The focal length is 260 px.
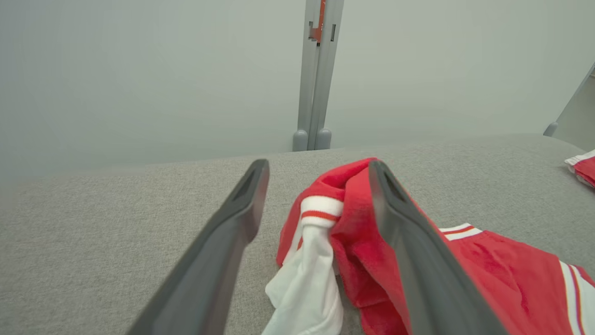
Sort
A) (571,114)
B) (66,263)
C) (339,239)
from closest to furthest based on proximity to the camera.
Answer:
(339,239), (66,263), (571,114)

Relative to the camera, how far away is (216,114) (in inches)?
23.47

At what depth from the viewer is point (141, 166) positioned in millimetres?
342

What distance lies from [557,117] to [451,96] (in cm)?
51.1

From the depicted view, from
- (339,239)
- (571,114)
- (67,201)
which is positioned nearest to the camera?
(339,239)

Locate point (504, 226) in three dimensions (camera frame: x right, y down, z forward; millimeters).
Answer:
(243, 70, 281)

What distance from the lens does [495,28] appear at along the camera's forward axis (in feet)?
1.908

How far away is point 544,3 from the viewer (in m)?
0.561

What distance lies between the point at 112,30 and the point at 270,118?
13.82 inches

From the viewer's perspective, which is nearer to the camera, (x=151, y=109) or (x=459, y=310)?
(x=459, y=310)

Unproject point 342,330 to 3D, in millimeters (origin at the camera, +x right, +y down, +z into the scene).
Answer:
(34, 120, 189)

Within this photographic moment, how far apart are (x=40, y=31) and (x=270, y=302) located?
0.611 metres

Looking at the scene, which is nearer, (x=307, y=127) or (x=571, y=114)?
(x=307, y=127)

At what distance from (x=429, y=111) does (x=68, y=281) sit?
0.796m

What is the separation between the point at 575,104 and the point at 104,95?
141.3cm

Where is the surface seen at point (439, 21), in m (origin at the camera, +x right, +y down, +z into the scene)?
(0.335, -0.346, 0.550)

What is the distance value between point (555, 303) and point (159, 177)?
1.361ft

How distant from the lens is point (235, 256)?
0.242 feet

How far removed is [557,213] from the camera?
0.306 metres

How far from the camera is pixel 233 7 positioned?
473mm

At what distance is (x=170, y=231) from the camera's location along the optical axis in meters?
0.253

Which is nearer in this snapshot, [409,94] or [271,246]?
[271,246]

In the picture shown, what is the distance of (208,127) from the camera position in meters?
0.613
